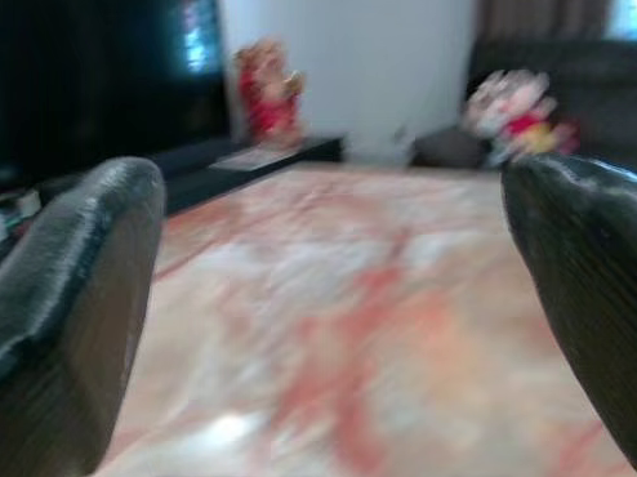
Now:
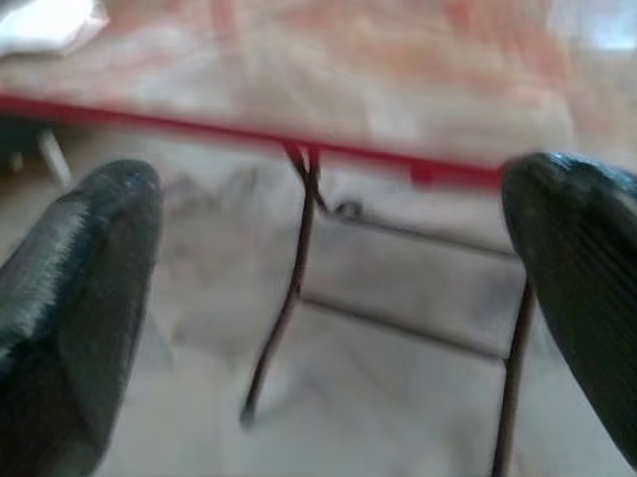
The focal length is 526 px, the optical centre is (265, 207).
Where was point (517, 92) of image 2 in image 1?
out of view
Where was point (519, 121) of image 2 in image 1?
out of view
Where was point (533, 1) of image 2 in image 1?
out of view
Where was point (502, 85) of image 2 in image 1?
out of view
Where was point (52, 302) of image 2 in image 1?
on the gripper
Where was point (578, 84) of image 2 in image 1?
out of view
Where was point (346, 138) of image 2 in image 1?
out of view
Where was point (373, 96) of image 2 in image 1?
out of view
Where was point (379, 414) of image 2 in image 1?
out of view
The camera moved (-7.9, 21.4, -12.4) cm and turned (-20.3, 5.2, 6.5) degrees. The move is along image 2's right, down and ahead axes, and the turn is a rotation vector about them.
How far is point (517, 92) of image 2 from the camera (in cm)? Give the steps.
Match in image 1: out of view, so can't triangulate
Depth by eye ≈ 29.9 cm
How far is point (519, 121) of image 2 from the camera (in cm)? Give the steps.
Match in image 1: out of view, so can't triangulate
Depth by eye ≈ 27.7 cm
